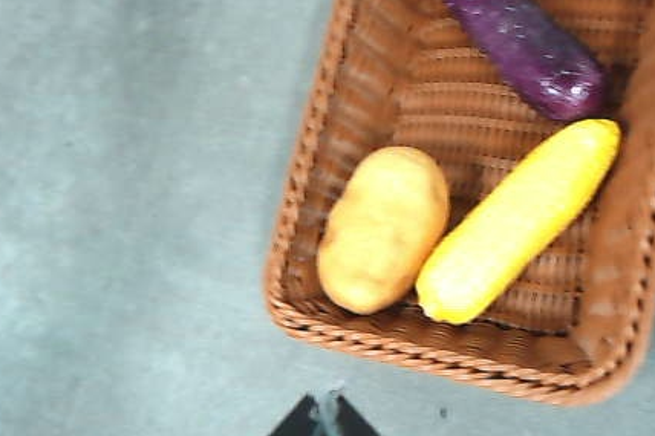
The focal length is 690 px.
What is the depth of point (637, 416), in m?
0.358
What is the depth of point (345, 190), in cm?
36.8
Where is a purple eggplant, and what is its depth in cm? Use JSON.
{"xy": [539, 57], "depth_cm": 35.6}
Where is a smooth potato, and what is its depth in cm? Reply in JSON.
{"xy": [389, 218], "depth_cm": 35.1}
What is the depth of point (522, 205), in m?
0.344
